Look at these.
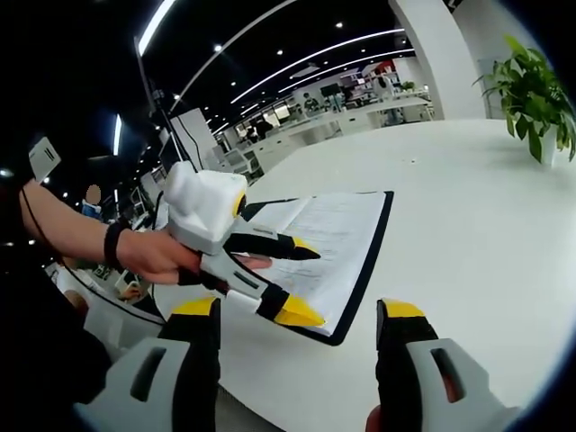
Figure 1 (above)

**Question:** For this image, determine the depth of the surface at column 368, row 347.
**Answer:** about 15.3 cm

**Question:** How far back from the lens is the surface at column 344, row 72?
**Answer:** about 470.1 cm

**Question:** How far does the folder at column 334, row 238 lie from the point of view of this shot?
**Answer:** about 31.5 cm

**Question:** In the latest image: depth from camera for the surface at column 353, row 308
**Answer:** about 20.1 cm

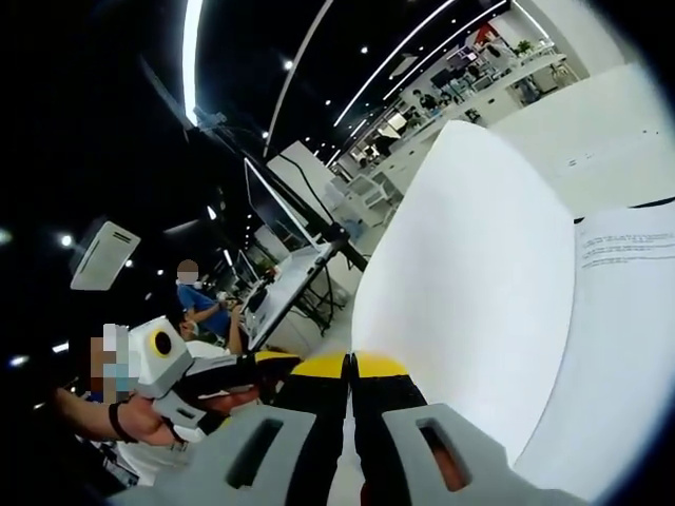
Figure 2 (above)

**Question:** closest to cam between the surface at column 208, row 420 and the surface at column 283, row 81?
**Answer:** the surface at column 208, row 420

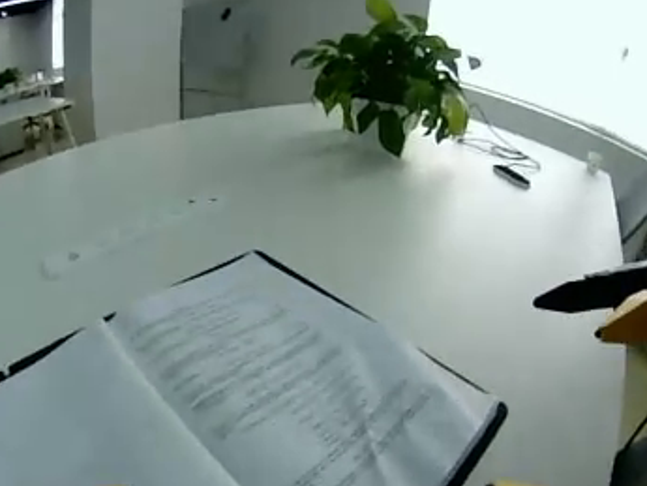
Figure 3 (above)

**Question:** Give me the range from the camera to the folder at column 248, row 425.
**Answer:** about 24.3 cm

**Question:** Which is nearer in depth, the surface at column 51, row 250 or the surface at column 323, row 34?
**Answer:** the surface at column 51, row 250

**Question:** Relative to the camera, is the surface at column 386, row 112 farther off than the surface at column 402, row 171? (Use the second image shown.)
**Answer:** yes

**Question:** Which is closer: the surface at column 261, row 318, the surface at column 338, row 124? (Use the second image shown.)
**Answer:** the surface at column 261, row 318

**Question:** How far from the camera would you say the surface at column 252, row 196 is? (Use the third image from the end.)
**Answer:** about 73.7 cm

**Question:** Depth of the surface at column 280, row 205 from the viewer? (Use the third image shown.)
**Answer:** about 58.9 cm

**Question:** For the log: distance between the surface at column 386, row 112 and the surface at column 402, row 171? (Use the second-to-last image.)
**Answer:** about 353.1 cm

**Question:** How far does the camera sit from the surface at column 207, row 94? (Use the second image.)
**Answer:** about 186.4 cm

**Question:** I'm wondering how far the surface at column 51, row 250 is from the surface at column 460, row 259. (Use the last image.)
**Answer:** about 53.8 cm

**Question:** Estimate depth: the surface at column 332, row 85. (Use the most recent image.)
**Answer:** about 84.4 cm

